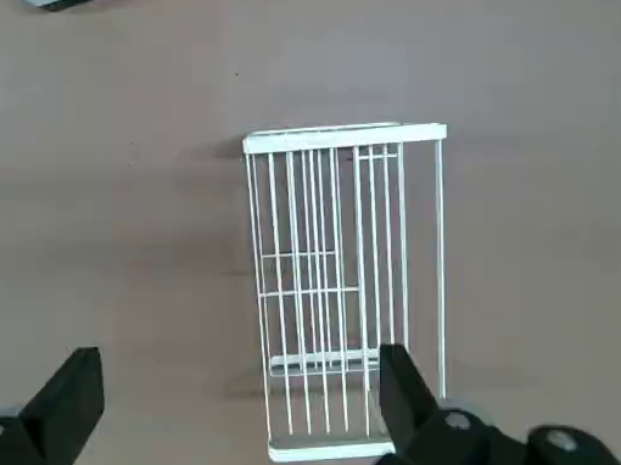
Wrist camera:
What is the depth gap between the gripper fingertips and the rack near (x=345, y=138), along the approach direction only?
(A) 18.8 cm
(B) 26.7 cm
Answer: (B) 26.7 cm
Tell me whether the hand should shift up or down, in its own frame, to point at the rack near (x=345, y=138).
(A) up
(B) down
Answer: (A) up
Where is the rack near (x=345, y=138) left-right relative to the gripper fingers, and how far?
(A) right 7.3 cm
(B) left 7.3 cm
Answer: (A) right 7.3 cm
